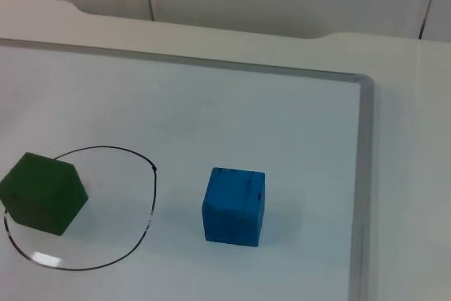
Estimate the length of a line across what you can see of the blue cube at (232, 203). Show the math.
Physical size ≈ 6.9 cm
Edges: (228, 243), (237, 169)
Size in the image = √((237 − 228)² + (243 − 169)²) = 75 px
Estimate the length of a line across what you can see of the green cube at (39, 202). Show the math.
Physical size ≈ 6.7 cm
Edges: (33, 227), (52, 159)
Size in the image = √((52 − 33)² + (227 − 159)²) = 71 px
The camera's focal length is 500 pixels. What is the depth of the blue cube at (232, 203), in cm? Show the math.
Depth = focal length × physical size ÷ size in the image = 500 × 6.9 ÷ 75 = 46.0 cm
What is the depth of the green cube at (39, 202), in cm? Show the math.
Depth = focal length × physical size ÷ size in the image = 500 × 6.7 ÷ 71 = 47.2 cm
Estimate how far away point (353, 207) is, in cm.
50.1
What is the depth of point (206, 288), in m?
0.442
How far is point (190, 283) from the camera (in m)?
0.445
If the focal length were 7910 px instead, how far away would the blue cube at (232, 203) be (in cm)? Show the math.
Depth = focal length × physical size ÷ size in the image = 7910 × 6.9 ÷ 75 = 727.7 cm
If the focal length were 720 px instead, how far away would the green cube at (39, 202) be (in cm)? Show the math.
Depth = focal length × physical size ÷ size in the image = 720 × 6.7 ÷ 71 = 67.9 cm
